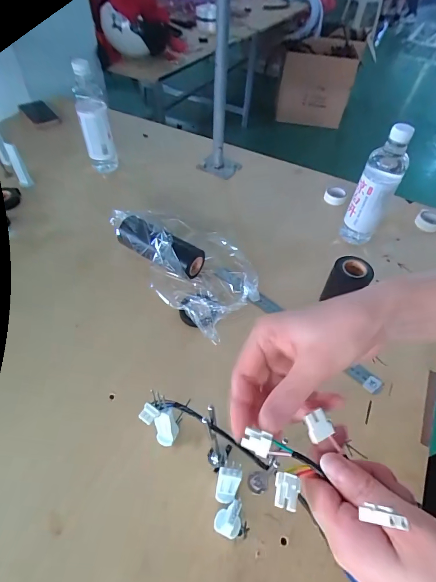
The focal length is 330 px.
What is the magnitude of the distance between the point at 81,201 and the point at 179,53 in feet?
5.22

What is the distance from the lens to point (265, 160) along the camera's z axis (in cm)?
88.1

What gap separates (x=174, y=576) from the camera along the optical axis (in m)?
0.35

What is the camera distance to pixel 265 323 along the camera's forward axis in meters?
0.25

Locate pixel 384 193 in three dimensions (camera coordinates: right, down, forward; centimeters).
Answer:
(28.3, -16.5, 56.6)

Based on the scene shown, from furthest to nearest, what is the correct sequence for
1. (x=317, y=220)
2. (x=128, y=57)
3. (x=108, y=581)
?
(x=128, y=57)
(x=317, y=220)
(x=108, y=581)

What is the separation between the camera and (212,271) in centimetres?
60.9

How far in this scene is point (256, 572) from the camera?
0.35 meters

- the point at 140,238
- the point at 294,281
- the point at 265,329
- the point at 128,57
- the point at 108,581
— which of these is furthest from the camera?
the point at 128,57

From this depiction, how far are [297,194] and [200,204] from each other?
25.3cm

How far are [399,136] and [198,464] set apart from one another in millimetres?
562

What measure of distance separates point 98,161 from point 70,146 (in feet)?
0.66

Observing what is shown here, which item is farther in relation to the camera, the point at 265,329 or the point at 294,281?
the point at 294,281

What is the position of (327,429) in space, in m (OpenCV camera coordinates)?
(0.075, 0.095, 0.230)

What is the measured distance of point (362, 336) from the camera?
229mm

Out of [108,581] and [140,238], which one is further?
[140,238]

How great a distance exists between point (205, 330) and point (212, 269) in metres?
0.15

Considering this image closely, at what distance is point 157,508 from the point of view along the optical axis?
390 millimetres

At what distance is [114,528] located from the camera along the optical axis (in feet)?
1.24

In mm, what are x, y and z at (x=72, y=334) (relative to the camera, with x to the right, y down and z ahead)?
(-232, 69, 532)

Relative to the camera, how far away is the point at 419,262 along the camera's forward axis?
649 mm

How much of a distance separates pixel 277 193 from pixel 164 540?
762 mm
